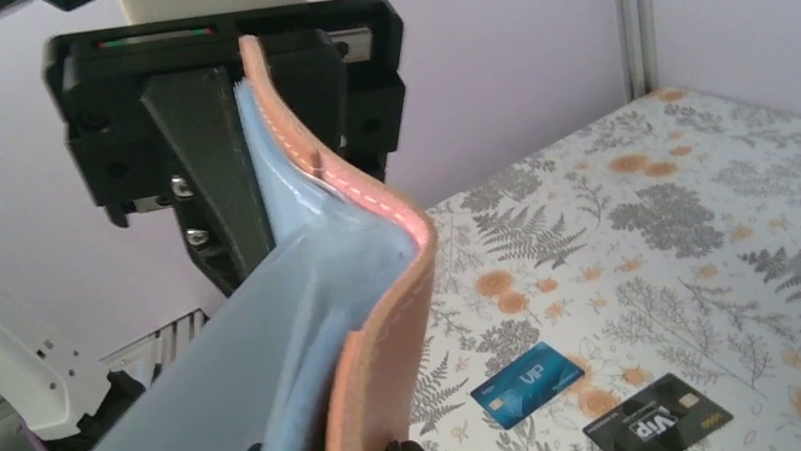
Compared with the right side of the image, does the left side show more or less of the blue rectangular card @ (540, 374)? less
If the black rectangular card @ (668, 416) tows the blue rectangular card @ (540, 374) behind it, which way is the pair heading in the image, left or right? right
